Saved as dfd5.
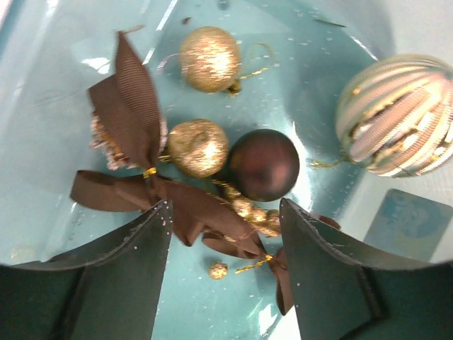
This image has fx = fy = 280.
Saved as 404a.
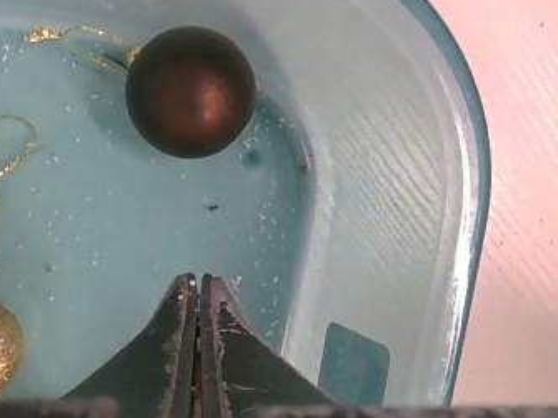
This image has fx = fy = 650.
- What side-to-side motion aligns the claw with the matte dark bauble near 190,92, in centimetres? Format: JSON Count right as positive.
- {"right_cm": -0.3}
